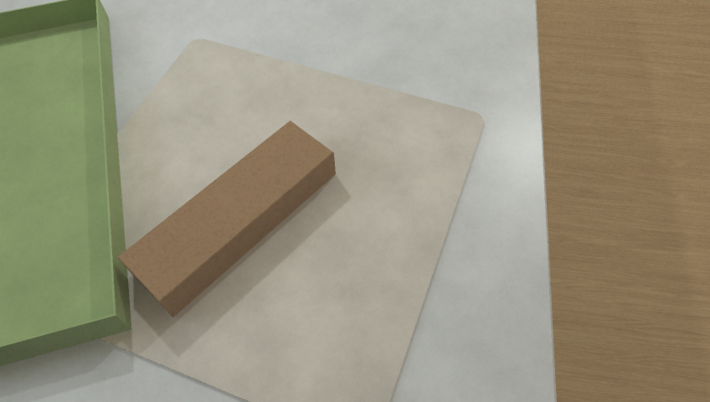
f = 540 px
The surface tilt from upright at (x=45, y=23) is 1 deg.
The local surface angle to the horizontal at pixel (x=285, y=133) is 0 deg.
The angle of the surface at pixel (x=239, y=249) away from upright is 0 deg.
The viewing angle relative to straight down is 32 deg.
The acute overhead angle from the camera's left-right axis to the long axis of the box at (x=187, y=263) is 47 deg.
